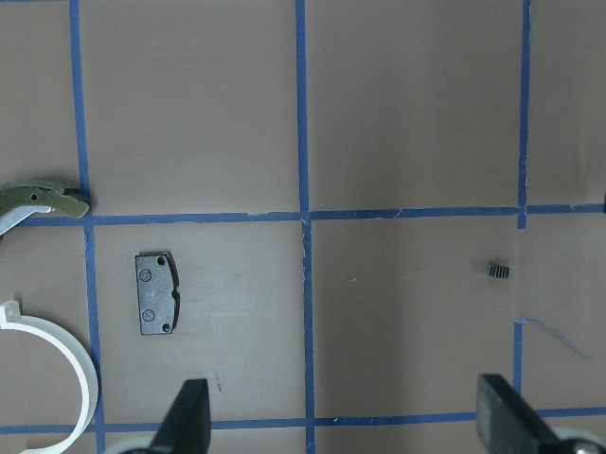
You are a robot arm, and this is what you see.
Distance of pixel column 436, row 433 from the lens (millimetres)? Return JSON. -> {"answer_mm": 512}
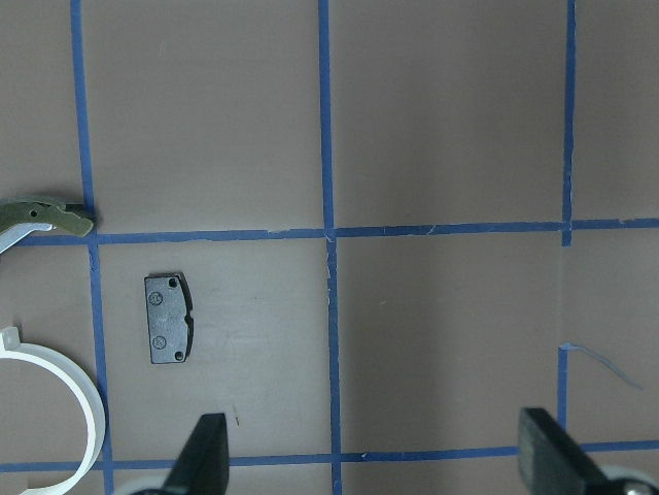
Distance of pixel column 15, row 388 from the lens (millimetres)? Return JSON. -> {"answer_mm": 494}
